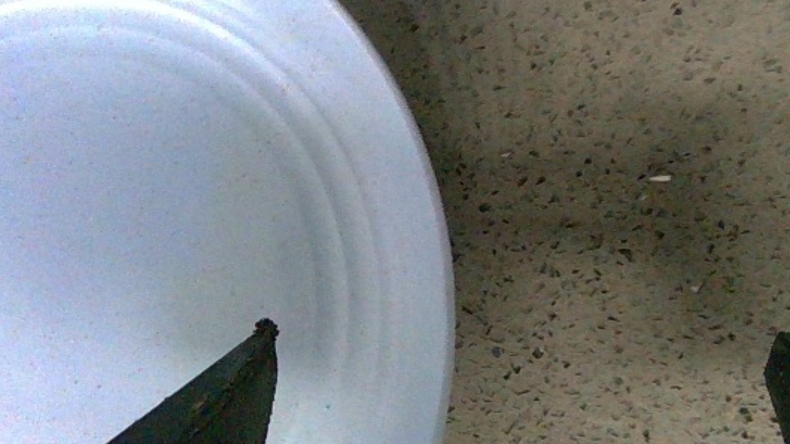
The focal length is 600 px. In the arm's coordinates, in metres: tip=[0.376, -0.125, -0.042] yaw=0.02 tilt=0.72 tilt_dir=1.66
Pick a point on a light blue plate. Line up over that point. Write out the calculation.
Light blue plate: at (169, 194)
Going straight down, the gripper lands at: (509, 343)
Offset right in the picture ≈ -0.088 m
Offset up in the picture ≈ 0.037 m
Picture right, in the arm's axes = (cos(yaw), sin(yaw)) = (cos(0.02), sin(0.02)) = (1.000, 0.020)
Picture up, in the arm's axes = (-sin(yaw), cos(yaw)) = (-0.020, 1.000)
Move = offset right · picture right + offset up · picture up = -0.088 · (1.000, 0.020) + 0.037 · (-0.020, 1.000) = (-0.089, 0.035) m
Target = tip + move = (0.376, -0.125) + (-0.089, 0.035) = (0.287, -0.090) m
Length of the move = √((-0.089)² + 0.035²) = 0.096 m
Lined up already (within 0.02 m)? 0.096 ≥ 0.02, so no
